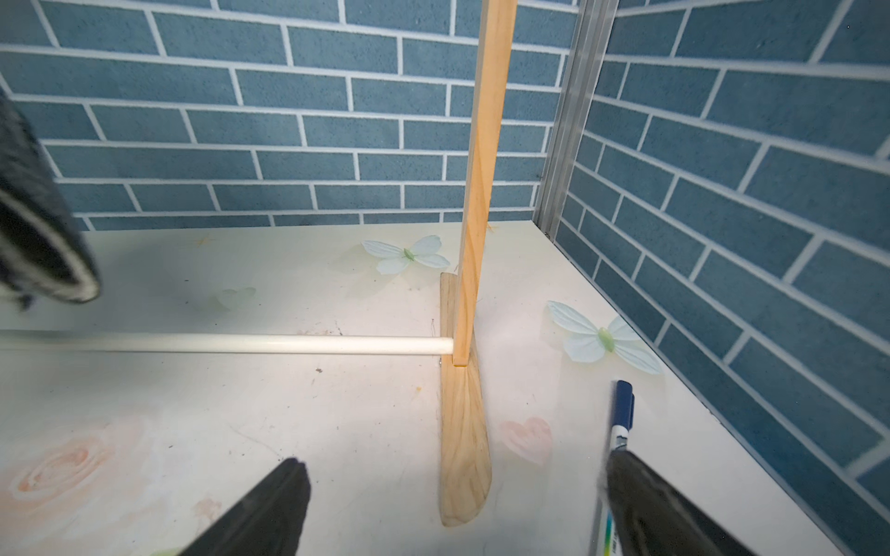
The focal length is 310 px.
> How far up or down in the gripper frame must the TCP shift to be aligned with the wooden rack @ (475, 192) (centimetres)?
5.4 centimetres up
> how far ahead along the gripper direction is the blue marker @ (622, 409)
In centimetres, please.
about 11.5 centimetres
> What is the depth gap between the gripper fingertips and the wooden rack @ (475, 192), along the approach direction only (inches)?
about 4.6 inches
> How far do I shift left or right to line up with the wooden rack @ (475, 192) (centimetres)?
1.3 centimetres right
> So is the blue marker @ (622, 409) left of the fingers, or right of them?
right
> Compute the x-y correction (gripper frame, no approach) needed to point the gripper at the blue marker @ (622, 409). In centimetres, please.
13.1 centimetres right, 9.7 centimetres down
